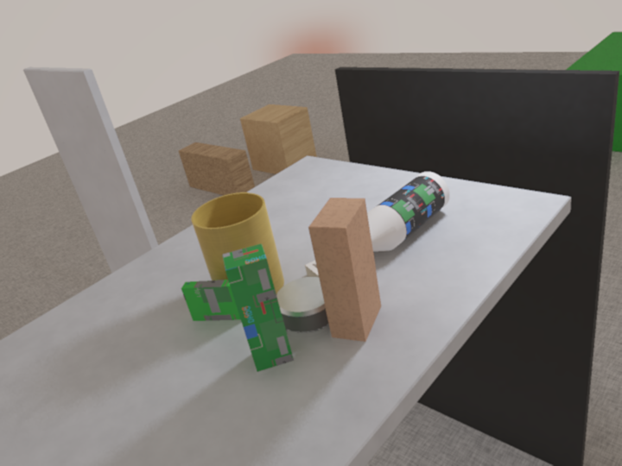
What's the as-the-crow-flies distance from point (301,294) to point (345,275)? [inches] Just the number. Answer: 4.5
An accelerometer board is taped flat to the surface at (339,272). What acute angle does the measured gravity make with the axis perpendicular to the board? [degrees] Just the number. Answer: 90
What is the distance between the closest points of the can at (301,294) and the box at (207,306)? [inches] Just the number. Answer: 1.9
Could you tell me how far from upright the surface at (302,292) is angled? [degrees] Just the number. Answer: 90
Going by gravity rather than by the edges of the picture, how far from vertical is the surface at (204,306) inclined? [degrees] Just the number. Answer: 0
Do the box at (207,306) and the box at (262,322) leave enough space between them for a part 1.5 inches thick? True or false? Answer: true
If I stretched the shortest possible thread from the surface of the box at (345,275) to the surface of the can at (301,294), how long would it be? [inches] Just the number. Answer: 0.2
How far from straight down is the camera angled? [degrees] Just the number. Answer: 61
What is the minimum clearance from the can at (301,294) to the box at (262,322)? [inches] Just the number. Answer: 0.6
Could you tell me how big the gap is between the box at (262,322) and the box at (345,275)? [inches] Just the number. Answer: 2.1
